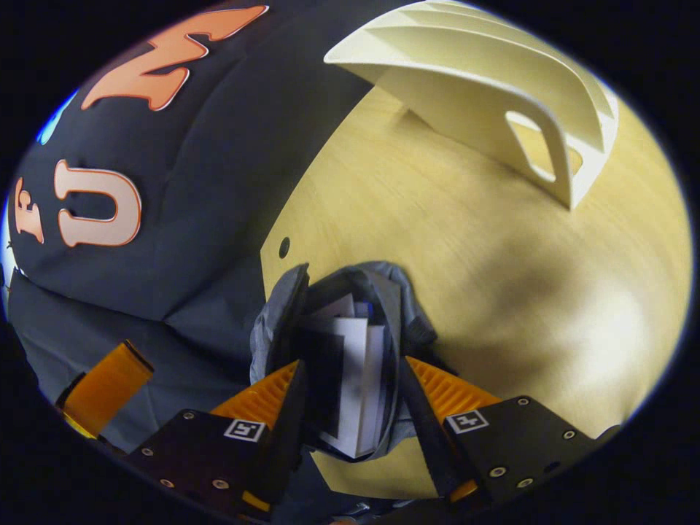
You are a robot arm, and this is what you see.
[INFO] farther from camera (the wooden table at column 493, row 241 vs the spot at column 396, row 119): The spot at column 396, row 119.
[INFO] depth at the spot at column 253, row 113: 359mm.
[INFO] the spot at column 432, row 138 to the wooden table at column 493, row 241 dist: 184mm.
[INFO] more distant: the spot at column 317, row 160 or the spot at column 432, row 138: The spot at column 317, row 160.
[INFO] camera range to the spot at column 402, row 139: 304mm.
